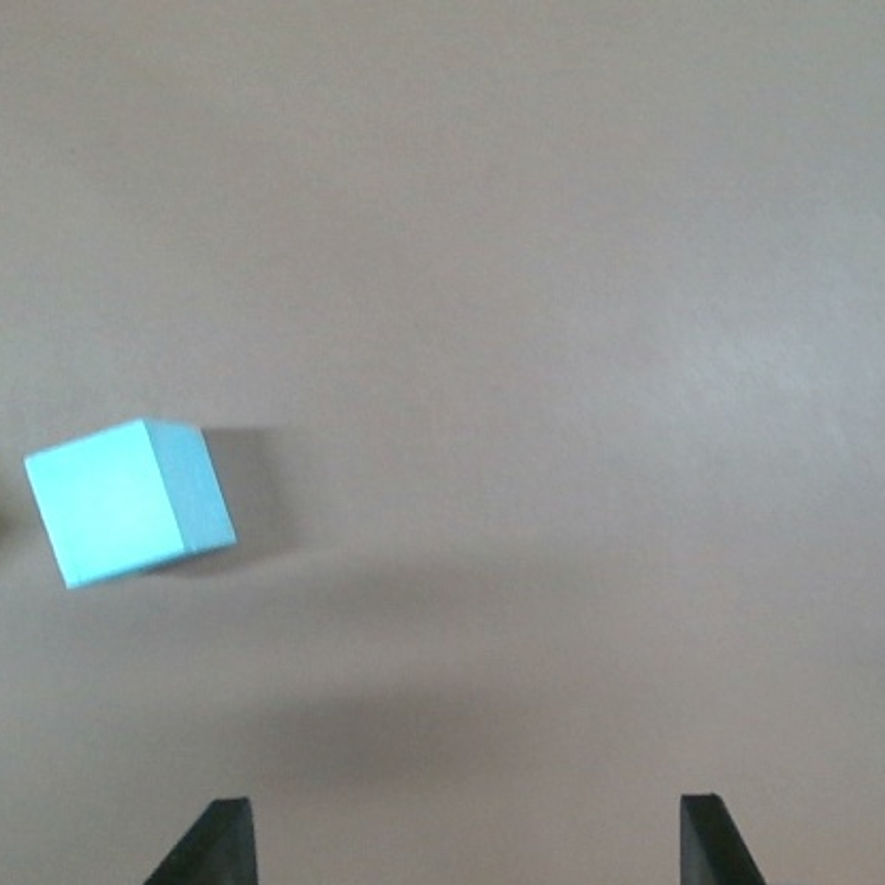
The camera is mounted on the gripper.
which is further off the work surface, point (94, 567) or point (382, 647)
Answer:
point (94, 567)
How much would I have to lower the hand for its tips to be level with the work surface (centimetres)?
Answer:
24.3cm
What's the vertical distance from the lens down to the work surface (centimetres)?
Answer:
40.2cm
